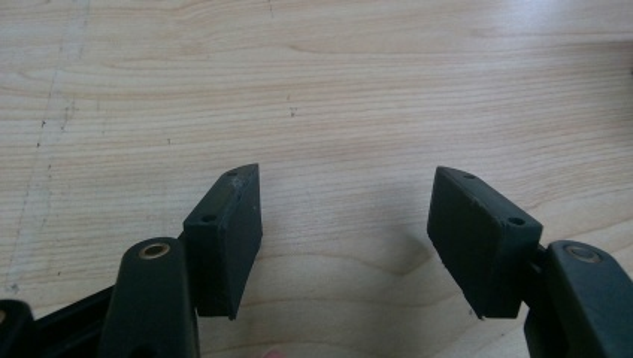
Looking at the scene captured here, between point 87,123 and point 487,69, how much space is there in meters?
0.175

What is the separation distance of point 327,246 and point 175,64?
107mm

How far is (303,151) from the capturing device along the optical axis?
126 mm

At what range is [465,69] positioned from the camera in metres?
0.149

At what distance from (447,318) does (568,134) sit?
3.73 inches

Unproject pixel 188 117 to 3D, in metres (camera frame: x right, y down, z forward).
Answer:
(-0.052, -0.025, 0.132)

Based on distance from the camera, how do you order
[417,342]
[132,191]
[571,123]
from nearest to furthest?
1. [417,342]
2. [132,191]
3. [571,123]

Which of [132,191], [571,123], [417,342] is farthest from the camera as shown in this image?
[571,123]

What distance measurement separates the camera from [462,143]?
12.9 centimetres

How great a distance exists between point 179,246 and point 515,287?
0.230 ft

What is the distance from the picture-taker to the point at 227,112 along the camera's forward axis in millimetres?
134

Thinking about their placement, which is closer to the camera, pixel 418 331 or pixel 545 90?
pixel 418 331

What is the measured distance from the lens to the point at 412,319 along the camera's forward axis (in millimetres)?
98

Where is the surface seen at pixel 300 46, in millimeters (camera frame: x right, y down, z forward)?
(-7, -63, 153)

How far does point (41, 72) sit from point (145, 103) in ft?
0.171

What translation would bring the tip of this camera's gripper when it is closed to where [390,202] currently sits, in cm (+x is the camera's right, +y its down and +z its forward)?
(1.7, 0.1, 0.3)

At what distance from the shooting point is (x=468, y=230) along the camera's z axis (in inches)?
2.99

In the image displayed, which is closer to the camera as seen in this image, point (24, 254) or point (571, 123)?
point (24, 254)

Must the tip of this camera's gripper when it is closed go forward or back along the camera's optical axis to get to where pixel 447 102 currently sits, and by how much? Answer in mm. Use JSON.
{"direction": "forward", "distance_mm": 26}

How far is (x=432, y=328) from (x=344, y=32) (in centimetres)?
13.5

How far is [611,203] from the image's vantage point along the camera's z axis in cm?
11.9

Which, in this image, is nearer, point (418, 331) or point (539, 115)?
point (418, 331)

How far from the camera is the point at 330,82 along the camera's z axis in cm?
14.3

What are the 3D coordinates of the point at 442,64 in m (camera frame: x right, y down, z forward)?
(0.059, -0.053, 0.150)

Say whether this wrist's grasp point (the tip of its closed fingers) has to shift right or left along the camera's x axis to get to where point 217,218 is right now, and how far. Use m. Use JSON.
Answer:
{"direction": "left", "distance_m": 0.031}

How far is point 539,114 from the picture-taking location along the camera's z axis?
0.452 feet

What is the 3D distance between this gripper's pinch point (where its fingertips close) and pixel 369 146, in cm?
2.7
